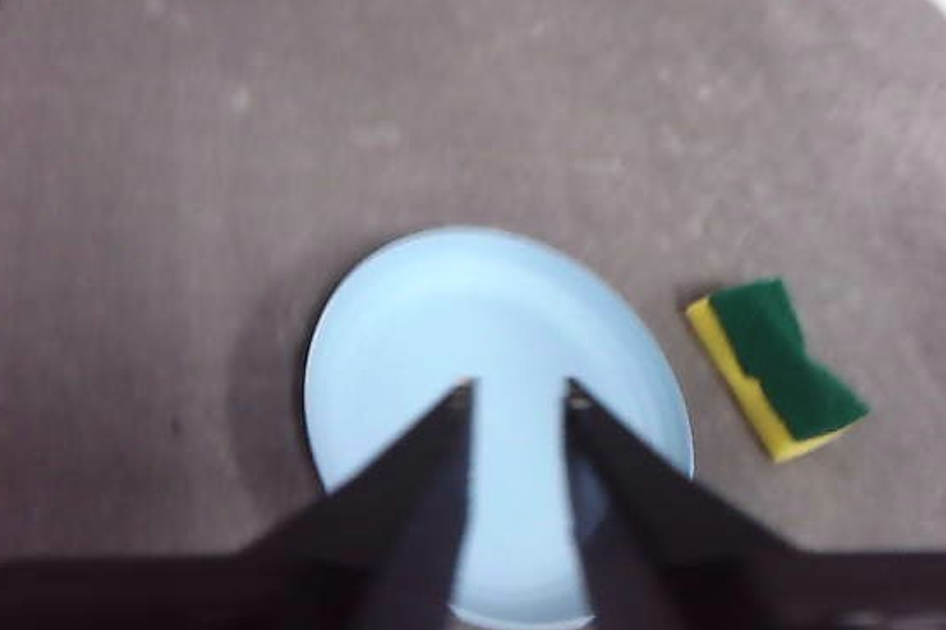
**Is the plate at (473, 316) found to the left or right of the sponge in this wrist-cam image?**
left

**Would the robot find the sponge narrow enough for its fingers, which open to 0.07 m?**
yes

